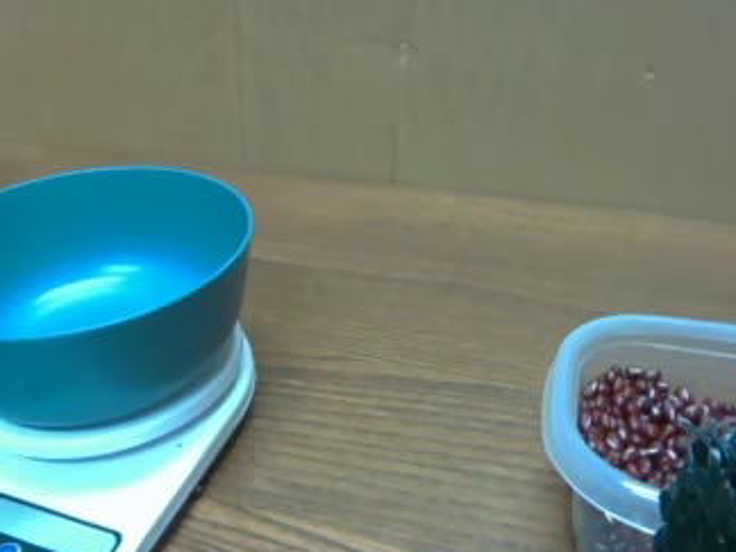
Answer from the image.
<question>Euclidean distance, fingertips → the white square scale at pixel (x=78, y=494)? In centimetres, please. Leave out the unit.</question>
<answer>25.6</answer>
